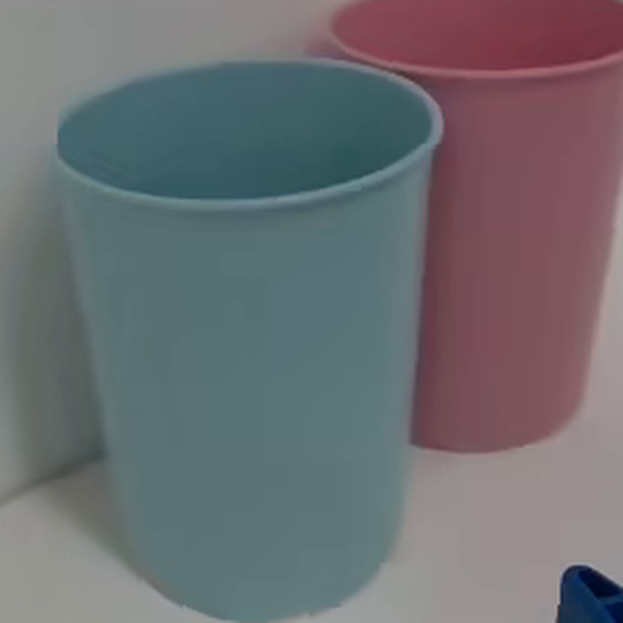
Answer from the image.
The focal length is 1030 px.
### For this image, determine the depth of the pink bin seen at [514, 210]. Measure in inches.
About 19.6 inches from the camera.

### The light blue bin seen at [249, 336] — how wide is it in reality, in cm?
Somewhere near 14.0 centimetres.

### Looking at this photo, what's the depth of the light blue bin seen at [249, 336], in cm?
Depth: 39.8 centimetres.

